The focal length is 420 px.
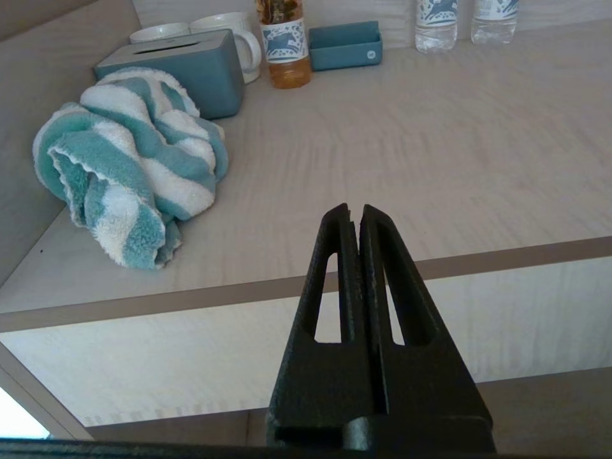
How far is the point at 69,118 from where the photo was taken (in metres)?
0.36

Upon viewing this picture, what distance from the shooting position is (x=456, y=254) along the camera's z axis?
0.29m

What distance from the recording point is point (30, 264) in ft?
1.18

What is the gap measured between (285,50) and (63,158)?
368 mm

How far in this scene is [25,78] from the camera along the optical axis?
1.319 feet

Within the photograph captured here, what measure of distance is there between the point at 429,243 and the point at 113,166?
25.0 centimetres

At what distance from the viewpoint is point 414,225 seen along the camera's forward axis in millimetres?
322

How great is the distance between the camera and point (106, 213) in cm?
33.5

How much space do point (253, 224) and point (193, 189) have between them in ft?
0.20

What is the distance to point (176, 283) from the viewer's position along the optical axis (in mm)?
311

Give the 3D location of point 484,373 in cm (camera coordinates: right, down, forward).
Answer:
(15.9, 12.9, 36.2)

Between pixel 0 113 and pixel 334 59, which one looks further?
pixel 334 59

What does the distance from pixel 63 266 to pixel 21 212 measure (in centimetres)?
7.2

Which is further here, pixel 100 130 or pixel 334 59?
pixel 334 59

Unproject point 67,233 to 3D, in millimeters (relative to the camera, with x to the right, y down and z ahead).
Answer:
(-223, 3, 391)

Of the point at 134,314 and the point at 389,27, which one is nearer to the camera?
the point at 134,314

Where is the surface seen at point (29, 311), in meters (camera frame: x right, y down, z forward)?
(-0.208, 0.062, 0.315)

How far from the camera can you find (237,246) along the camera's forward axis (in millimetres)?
335

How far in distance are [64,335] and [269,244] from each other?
0.563 ft

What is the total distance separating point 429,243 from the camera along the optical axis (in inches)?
11.95

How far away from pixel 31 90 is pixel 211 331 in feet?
0.99
